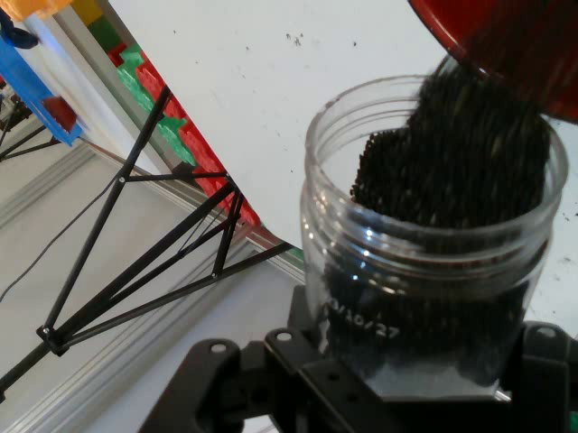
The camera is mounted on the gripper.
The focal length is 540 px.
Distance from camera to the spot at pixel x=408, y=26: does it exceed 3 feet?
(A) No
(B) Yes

A

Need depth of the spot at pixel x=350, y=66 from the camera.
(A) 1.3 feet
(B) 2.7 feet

A

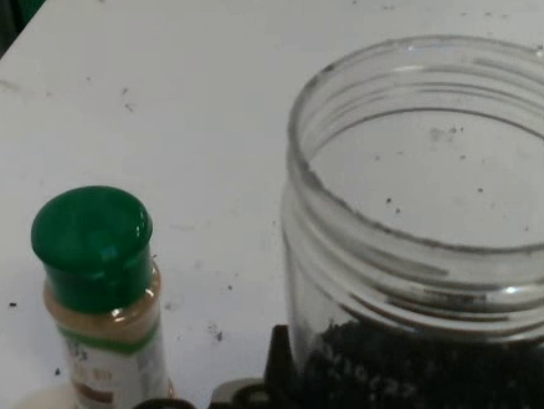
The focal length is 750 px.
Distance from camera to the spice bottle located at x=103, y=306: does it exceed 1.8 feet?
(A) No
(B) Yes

A

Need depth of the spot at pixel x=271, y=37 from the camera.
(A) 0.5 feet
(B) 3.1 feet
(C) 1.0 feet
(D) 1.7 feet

D

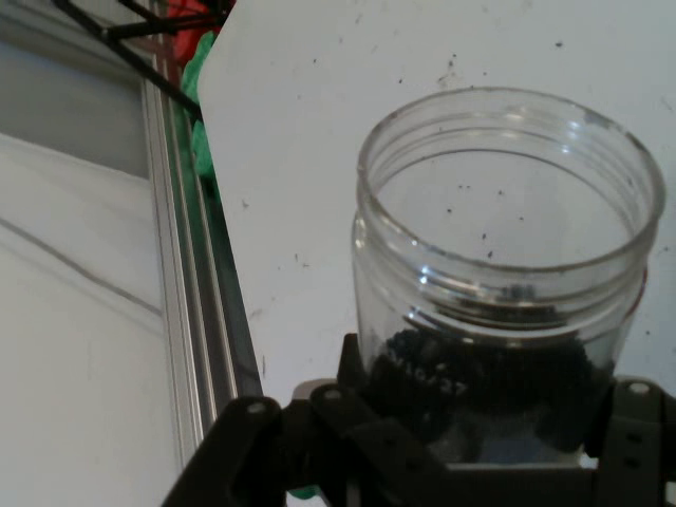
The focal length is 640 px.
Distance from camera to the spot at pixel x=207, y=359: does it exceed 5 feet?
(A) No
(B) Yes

A

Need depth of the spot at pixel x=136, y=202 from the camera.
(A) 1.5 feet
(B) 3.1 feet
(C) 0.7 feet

B

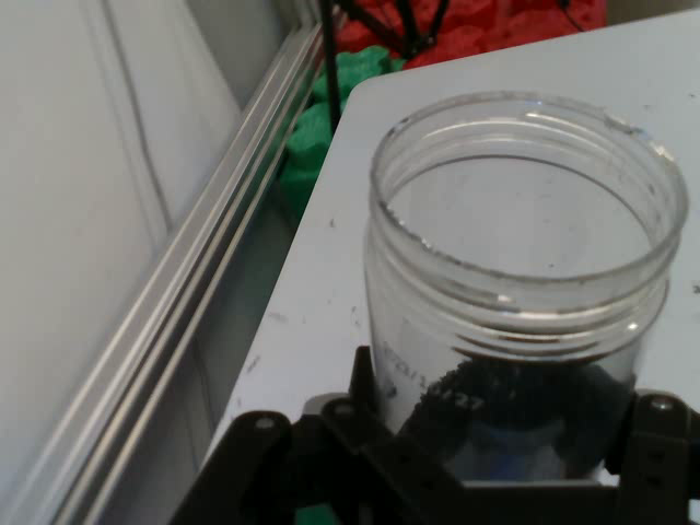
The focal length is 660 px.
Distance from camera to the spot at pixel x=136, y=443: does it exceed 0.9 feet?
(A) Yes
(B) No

A

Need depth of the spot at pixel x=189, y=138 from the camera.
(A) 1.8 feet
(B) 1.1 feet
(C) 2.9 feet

C

